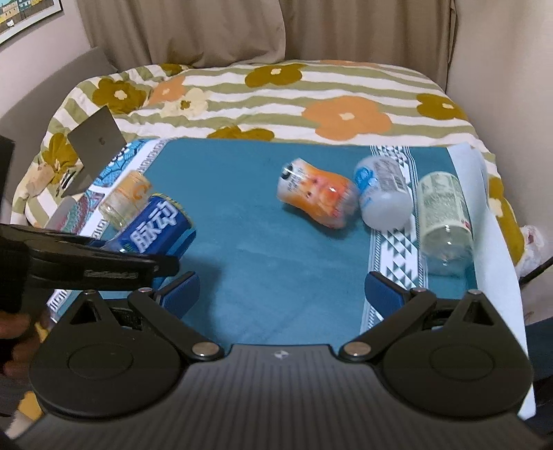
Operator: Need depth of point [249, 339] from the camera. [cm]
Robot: 23.5 centimeters
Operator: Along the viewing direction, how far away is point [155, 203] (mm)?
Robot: 211 millimeters
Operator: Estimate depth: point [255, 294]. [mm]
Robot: 266 millimeters
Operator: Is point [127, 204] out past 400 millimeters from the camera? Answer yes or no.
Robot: No
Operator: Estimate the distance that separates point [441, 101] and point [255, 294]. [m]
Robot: 1.015 meters
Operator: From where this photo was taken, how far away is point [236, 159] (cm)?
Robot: 41.9 centimeters
